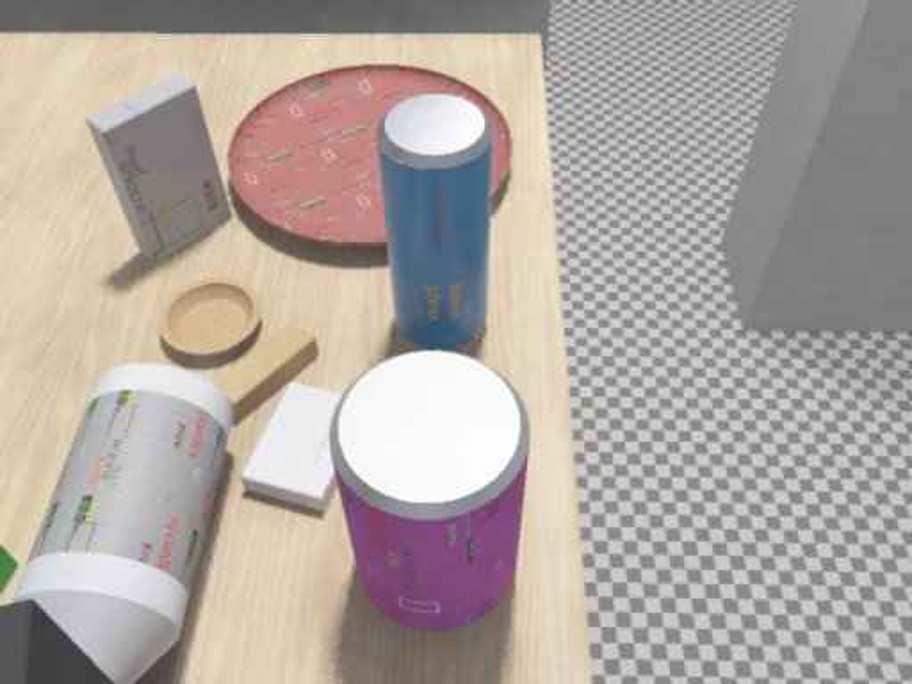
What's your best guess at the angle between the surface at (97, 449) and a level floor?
about 16°
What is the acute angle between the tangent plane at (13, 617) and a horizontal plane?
about 0°
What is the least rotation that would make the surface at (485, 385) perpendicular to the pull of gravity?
about 0°
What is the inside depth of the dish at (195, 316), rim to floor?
about 0.3 inches
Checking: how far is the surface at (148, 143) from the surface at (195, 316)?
about 3.9 inches
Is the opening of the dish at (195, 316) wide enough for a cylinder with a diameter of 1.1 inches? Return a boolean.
true
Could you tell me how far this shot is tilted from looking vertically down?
about 40°
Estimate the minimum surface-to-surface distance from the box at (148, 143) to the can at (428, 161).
about 5.2 inches
